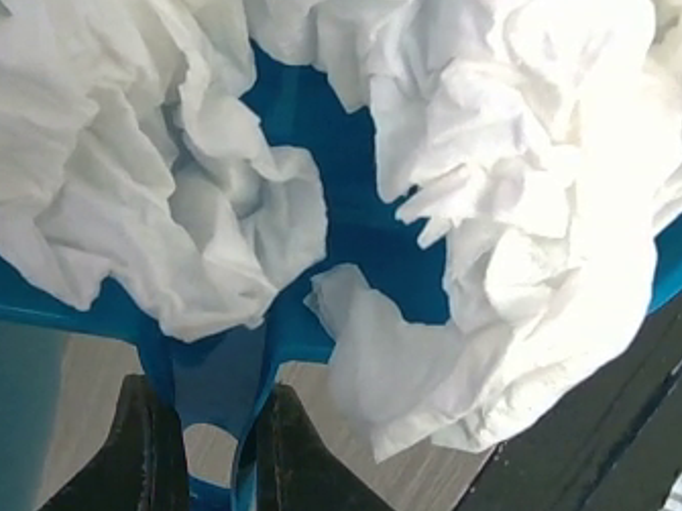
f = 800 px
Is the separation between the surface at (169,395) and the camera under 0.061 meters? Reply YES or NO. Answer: NO
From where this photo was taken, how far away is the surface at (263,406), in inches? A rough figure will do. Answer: Depth: 5 inches.
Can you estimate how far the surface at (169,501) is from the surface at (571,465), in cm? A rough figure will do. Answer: approx 39 centimeters
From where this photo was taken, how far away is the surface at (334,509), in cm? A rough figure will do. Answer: Somewhere near 8 centimeters.
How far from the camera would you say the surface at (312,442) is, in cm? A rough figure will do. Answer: Roughly 11 centimeters from the viewpoint.
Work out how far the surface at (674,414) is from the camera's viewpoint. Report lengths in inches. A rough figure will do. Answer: Its depth is about 17 inches.
